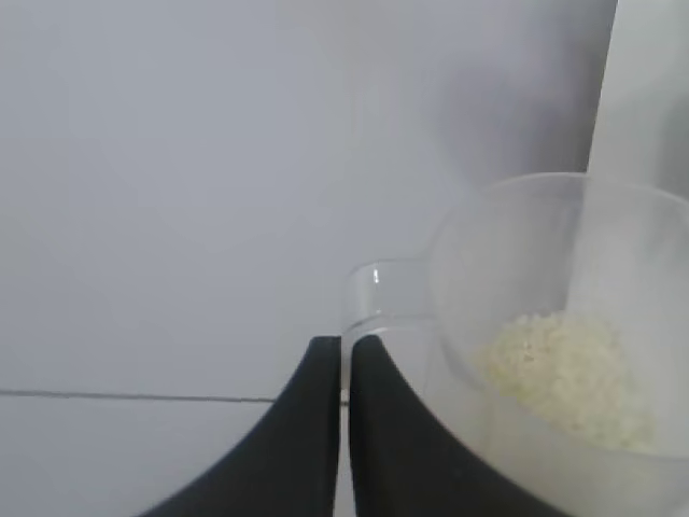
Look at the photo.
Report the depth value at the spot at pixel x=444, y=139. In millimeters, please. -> About 511 millimetres.
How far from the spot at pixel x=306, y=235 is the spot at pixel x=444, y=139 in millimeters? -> About 155 millimetres.
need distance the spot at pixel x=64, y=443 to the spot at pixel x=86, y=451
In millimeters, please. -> About 18 millimetres.
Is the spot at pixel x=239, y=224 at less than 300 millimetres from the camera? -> No.
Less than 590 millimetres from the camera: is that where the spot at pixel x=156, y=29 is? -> Yes.
